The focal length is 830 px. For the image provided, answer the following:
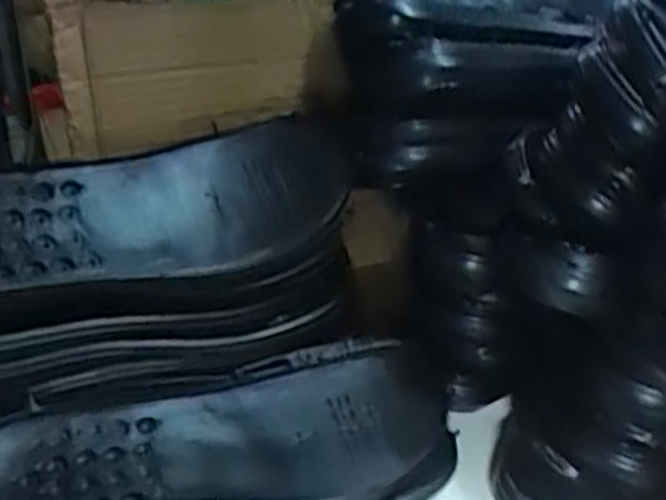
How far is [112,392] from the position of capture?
542 mm

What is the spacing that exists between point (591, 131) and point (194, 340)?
28.1 centimetres

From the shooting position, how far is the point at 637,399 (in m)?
0.452

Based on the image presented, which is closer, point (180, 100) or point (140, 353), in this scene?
point (140, 353)

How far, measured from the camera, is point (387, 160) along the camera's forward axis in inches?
22.16

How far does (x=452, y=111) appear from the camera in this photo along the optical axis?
0.553 meters

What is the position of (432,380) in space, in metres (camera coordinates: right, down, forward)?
(0.066, 0.087, 0.554)

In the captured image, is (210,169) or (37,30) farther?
(37,30)

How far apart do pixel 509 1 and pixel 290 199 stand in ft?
0.729

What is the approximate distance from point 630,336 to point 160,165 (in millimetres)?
325

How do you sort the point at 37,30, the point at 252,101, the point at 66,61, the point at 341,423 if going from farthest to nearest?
1. the point at 37,30
2. the point at 252,101
3. the point at 66,61
4. the point at 341,423

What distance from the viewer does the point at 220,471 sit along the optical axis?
1.560 ft

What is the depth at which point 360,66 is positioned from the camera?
0.586 m

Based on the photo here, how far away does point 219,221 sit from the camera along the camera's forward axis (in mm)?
550

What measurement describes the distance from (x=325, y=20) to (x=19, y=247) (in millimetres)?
276

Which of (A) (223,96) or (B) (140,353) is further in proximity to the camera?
(A) (223,96)

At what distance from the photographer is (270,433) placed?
0.523 meters

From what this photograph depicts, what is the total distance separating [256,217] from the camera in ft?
1.816

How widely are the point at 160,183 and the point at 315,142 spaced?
0.114 m

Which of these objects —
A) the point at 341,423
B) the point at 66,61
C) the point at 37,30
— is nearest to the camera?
the point at 341,423

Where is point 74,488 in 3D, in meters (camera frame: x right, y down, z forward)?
(-0.144, 0.133, 0.478)

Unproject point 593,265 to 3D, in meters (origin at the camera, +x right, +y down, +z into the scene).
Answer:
(0.138, 0.008, 0.434)

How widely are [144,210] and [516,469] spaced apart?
29.5 cm
